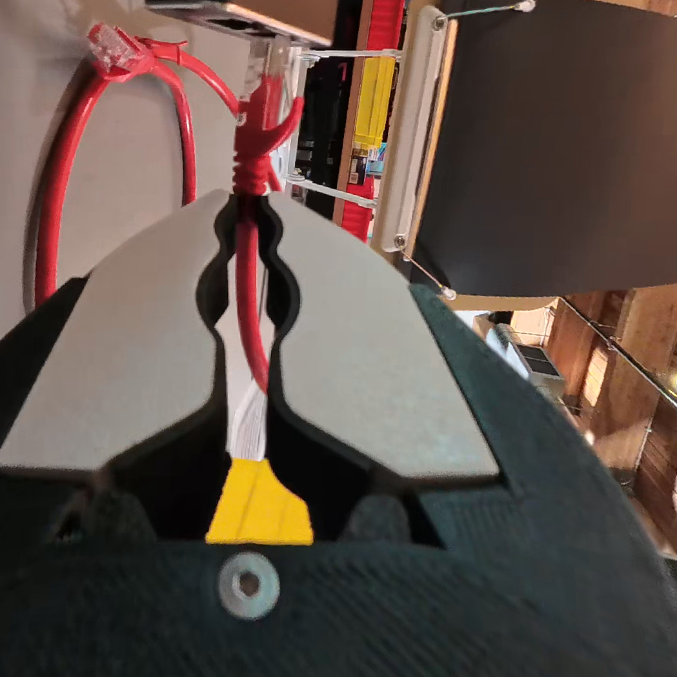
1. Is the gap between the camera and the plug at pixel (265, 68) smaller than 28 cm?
Yes.
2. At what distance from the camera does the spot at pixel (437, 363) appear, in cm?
Its depth is about 8.7 cm.
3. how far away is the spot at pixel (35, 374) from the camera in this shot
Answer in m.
I'd estimate 0.073 m.
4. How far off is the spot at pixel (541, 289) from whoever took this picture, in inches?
Maybe 23.3 in.
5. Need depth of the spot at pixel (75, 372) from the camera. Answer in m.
The camera is 0.074 m from the spot at pixel (75, 372).
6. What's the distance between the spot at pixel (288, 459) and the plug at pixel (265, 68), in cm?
Straight line: 8.8 cm.
